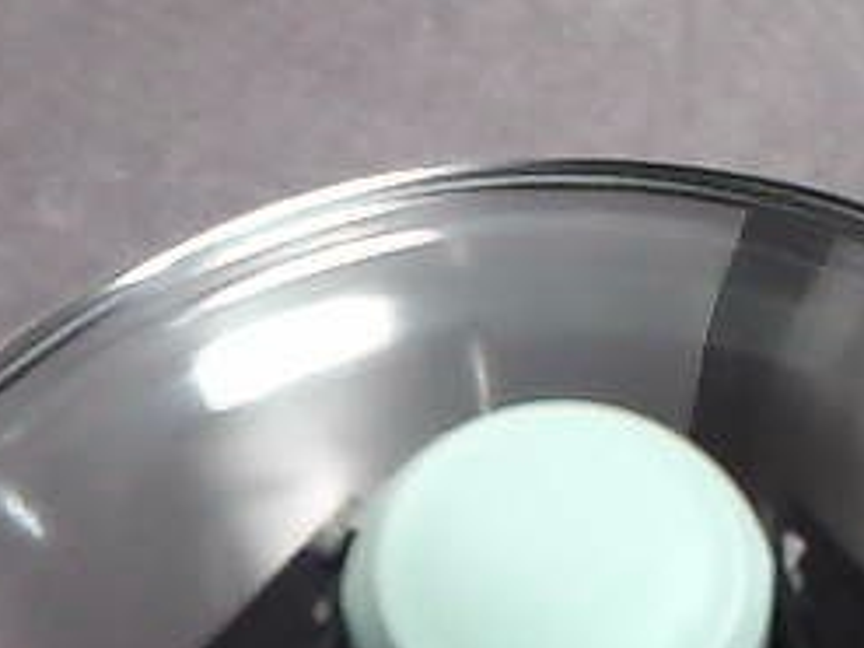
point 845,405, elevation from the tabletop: 139 millimetres
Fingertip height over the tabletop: 174 millimetres
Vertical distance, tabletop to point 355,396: 138 millimetres
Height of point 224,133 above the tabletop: 0 millimetres
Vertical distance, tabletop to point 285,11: 0 millimetres
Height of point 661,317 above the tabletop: 139 millimetres
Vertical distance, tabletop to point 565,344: 138 millimetres
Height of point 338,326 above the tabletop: 142 millimetres
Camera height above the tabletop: 283 millimetres
